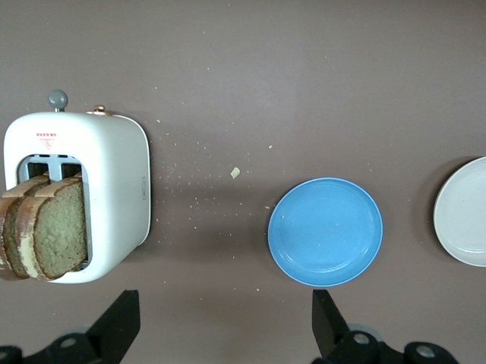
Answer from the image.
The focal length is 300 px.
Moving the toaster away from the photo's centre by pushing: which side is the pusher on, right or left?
right
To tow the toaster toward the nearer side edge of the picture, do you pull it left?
yes
